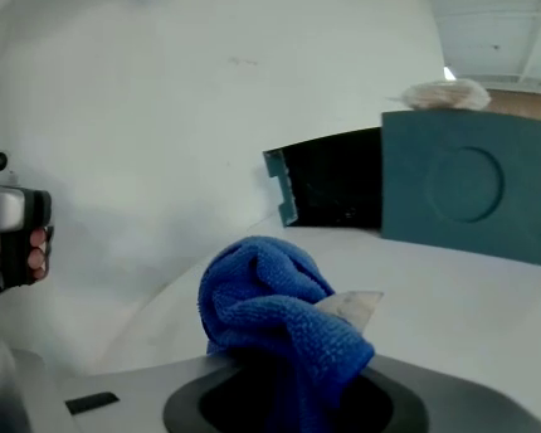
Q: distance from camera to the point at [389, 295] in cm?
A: 13.8 centimetres
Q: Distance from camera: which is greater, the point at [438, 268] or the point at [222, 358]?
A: the point at [438, 268]
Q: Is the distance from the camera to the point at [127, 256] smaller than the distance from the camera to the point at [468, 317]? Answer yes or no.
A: no
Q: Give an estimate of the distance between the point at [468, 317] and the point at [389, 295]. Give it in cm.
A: 7.1 centimetres
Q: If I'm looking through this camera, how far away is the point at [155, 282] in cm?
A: 30.4 centimetres
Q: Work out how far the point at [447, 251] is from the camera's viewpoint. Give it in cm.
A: 16.0 centimetres
